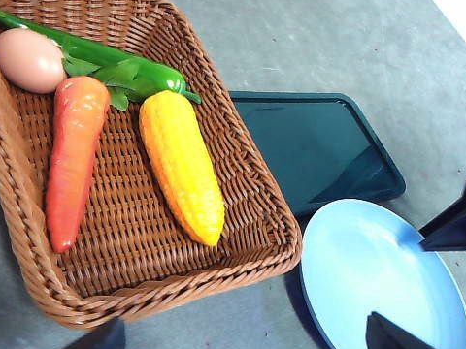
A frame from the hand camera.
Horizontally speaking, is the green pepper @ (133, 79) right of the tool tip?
No
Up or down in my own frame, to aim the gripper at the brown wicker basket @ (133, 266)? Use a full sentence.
In the tool frame, the vertical direction toward the brown wicker basket @ (133, 266) is down.
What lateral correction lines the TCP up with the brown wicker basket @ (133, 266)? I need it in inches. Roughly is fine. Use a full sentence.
Seen from the wrist camera, the brown wicker basket @ (133, 266) is offset from the fingertips by 3 inches left.
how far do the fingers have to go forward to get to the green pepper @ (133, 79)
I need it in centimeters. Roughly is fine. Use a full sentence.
Depth-wise, along the approach, the green pepper @ (133, 79) lies in front of the fingers by 30 centimeters.
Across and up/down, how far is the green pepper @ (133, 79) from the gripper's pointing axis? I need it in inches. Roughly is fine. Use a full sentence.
To line the gripper up with the green pepper @ (133, 79) in its own frame, it should move 4 inches left and 2 inches up.
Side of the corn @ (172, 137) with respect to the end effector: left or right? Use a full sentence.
Relative to my fingers, the corn @ (172, 137) is on my left.
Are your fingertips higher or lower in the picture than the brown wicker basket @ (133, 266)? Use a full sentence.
In the picture, the fingertips appear lower than the brown wicker basket @ (133, 266).
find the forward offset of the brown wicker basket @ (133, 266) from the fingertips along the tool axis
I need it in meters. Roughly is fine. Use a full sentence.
Along the gripper's pointing direction, the brown wicker basket @ (133, 266) lies ahead of the fingertips by 0.19 meters.
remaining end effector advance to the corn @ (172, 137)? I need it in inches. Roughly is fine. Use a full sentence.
The fingertips would draw level with the corn @ (172, 137) after a forward move of 10 inches.
